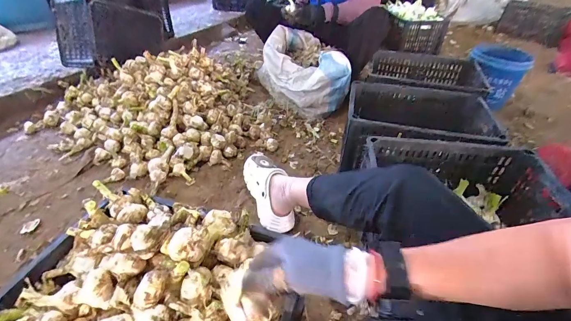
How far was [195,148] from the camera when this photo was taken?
3.330 ft

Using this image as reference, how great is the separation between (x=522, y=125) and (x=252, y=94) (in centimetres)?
134.0

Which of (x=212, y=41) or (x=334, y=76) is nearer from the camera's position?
(x=334, y=76)

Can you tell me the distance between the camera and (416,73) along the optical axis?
1.322 meters

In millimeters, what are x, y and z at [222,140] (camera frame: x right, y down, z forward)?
(-232, -73, 1058)

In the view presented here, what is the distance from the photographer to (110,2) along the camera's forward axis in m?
1.473

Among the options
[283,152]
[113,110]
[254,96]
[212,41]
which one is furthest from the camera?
[212,41]

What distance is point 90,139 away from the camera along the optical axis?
1149 mm

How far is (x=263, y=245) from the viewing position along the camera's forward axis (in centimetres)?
52.4

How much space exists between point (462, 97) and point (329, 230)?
77.5cm

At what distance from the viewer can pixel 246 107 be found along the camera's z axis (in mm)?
1424

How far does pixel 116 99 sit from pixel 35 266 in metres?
0.822

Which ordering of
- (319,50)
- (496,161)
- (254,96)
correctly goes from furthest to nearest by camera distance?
(254,96), (319,50), (496,161)

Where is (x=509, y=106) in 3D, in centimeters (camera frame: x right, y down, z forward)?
(117.2, -28.3, 151.4)

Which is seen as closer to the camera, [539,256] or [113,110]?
[539,256]

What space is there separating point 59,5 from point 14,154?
700 millimetres

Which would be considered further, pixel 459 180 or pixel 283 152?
pixel 283 152

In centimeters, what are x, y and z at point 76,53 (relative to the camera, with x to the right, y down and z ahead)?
(-101.5, -51.8, 140.1)

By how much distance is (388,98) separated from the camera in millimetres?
1060

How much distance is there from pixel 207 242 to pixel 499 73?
1503mm

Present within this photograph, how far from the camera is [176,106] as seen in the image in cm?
112.9

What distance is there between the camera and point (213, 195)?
2.979ft

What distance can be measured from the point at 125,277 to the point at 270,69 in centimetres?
113.7
